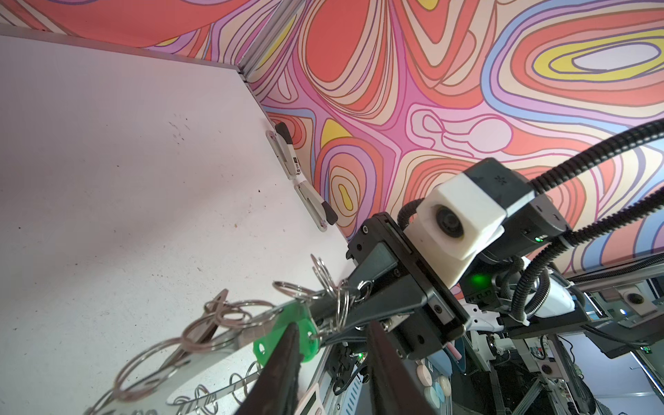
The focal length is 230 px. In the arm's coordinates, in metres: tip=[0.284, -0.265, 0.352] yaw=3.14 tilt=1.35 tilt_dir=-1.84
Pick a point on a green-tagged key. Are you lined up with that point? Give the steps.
Green-tagged key: pixel (305, 323)
Spot straight below the gripper: (107, 402)
Error right in the picture ≈ 0.001 m
Error up in the picture ≈ 0.009 m
Picture right, in the arm's axes = (cos(yaw), sin(yaw)) = (cos(3.14), sin(3.14)) = (-1.000, 0.002)
Picture up, in the arm's axes = (-sin(yaw), cos(yaw)) = (-0.002, -1.000)
Move = error right × picture right + error up × picture up = 0.001 × (-1.000, 0.002) + 0.009 × (-0.002, -1.000) = (-0.001, -0.009) m
Goal = tip + move = (0.284, -0.265) + (-0.001, -0.009) = (0.283, -0.274) m
Length of the move = √((-0.001)² + (-0.009)²) = 0.009 m
Lined up (within 0.02 m)? 0.009 < 0.02, so yes
